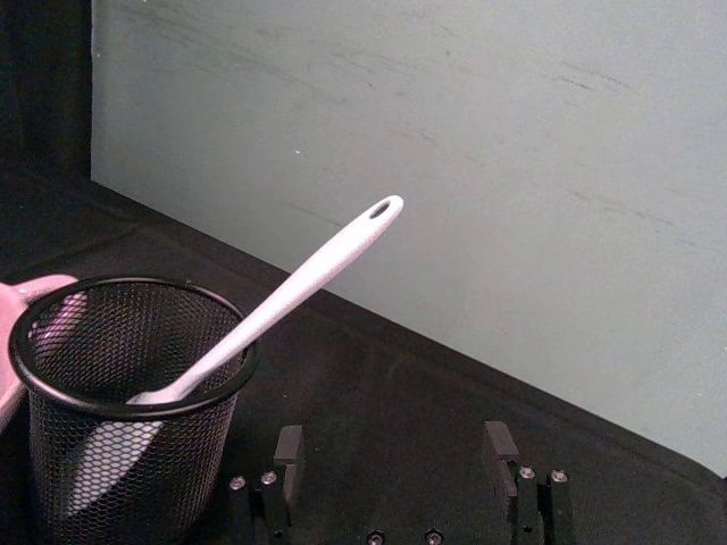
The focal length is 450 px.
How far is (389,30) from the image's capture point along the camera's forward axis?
0.630m

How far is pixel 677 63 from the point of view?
0.544 m

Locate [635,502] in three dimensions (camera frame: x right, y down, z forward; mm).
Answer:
(207, 174, 337)

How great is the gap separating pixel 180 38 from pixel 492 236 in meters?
0.601

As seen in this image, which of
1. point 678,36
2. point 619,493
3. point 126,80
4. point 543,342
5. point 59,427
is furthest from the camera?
point 126,80

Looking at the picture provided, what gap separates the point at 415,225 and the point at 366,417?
1.450ft

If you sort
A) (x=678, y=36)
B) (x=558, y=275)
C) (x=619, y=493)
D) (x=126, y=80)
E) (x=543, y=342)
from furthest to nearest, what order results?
1. (x=126, y=80)
2. (x=543, y=342)
3. (x=558, y=275)
4. (x=678, y=36)
5. (x=619, y=493)

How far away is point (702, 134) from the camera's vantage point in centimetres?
56.3

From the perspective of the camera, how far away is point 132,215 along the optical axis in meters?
0.455

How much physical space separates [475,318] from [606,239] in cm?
23.2

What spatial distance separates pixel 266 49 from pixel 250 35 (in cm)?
3.3

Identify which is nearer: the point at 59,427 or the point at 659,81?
the point at 59,427

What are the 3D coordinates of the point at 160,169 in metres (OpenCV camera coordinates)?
(-0.378, -0.194, 0.833)

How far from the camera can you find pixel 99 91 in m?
0.814

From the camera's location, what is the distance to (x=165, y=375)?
0.239m

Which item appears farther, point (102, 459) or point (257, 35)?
point (257, 35)

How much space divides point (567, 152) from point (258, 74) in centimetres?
48.4

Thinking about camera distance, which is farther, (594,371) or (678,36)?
(594,371)

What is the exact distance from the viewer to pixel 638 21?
541 mm

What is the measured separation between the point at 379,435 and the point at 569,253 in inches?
18.88

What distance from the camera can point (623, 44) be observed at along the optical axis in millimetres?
554

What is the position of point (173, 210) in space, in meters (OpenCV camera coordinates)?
(-0.364, -0.121, 0.857)

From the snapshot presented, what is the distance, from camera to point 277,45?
685 mm
